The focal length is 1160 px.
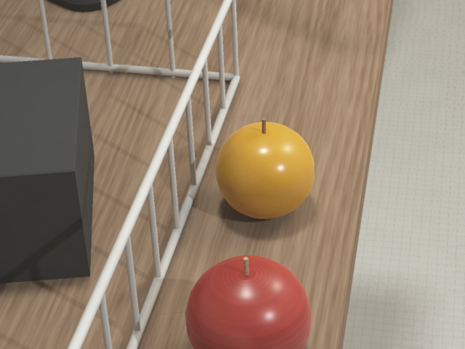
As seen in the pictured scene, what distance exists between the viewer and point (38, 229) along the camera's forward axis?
66.2cm

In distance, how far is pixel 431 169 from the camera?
1904 mm

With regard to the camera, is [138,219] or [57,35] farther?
[57,35]

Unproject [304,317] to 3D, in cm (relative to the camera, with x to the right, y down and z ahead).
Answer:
(3.7, 7.3, 59.5)

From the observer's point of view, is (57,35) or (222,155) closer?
(222,155)

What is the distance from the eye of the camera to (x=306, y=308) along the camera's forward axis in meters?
0.598

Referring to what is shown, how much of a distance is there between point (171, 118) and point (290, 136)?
76 millimetres

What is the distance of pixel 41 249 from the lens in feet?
2.202

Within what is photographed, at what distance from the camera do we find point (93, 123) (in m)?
0.818

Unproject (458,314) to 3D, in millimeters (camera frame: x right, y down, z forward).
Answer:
(317, 197, 1628)

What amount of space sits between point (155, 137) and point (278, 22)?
0.182 m

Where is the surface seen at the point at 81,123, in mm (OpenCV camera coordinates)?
(-92, -31, 701)

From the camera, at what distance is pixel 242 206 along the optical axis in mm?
703

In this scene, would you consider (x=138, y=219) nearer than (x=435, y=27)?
Yes

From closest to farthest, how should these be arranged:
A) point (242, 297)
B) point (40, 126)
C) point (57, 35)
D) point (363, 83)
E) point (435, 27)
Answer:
point (242, 297), point (40, 126), point (363, 83), point (57, 35), point (435, 27)

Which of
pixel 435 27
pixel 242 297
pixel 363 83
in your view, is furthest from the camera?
pixel 435 27

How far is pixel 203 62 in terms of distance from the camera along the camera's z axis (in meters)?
0.730

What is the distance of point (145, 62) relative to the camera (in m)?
0.884

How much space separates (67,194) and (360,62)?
30.7 centimetres

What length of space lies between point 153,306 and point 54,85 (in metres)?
0.153

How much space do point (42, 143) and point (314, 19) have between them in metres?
0.334

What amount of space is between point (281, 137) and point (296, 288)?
5.18 inches

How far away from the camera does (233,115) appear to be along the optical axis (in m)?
0.821
